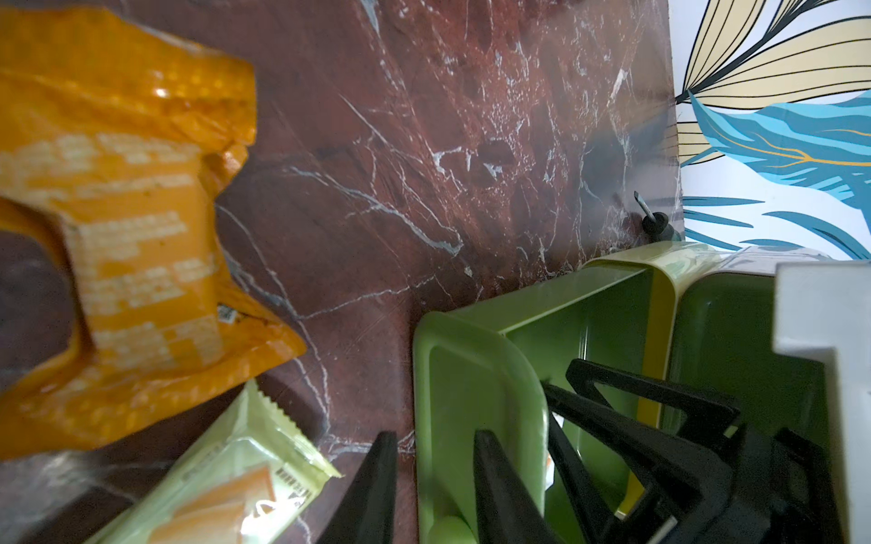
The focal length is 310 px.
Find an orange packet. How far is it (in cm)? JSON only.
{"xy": [128, 110], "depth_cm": 6.8}
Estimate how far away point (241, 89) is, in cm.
7.9
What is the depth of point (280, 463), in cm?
9.9
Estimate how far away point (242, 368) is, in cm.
8.9
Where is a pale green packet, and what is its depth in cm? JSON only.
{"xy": [252, 471], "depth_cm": 9.4}
